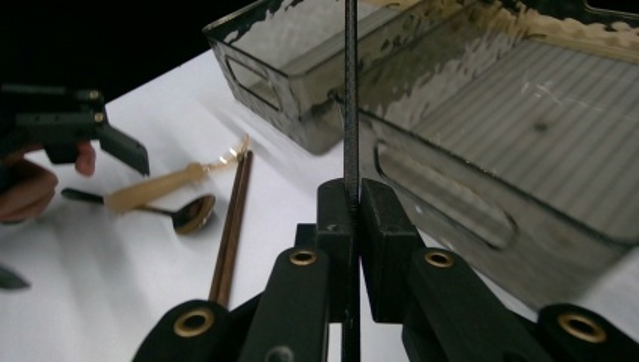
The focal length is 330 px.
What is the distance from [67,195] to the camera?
0.305m

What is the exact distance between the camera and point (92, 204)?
11.57 inches

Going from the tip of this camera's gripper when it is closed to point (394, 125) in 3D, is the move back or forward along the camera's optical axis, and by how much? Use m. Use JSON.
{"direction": "forward", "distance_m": 0.054}

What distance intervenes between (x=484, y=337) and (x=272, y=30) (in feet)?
1.187

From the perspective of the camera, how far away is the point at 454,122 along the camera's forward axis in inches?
10.43

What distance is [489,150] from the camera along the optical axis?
240 mm

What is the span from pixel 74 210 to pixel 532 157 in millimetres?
379

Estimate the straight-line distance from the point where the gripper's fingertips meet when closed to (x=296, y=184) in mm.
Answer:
149

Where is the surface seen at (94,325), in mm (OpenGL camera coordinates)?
(-148, -95, -214)

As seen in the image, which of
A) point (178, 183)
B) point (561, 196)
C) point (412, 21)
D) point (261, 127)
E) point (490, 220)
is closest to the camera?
point (490, 220)

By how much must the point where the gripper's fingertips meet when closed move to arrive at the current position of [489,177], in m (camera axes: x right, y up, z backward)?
(0.060, 0.008, -0.020)

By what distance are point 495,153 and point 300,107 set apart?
0.476ft

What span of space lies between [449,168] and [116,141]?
212 mm

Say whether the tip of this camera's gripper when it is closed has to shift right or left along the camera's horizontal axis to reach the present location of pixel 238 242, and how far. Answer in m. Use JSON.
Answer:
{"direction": "left", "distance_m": 0.066}

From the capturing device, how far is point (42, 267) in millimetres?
256

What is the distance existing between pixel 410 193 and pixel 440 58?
0.400ft

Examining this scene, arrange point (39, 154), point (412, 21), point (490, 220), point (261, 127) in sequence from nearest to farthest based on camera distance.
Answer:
1. point (490, 220)
2. point (412, 21)
3. point (261, 127)
4. point (39, 154)

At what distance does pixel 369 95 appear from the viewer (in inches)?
8.51

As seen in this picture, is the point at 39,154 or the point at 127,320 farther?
the point at 39,154

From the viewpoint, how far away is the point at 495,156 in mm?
235

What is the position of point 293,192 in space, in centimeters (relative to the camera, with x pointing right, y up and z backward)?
(-2.0, -0.9, -25.5)

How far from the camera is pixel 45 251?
268mm

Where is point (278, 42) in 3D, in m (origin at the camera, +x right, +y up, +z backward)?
(-0.046, 0.153, -0.363)

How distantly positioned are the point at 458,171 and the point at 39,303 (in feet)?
0.963

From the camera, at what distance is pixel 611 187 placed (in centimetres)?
20.1

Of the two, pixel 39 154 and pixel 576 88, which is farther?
pixel 39 154

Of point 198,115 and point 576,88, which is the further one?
point 198,115
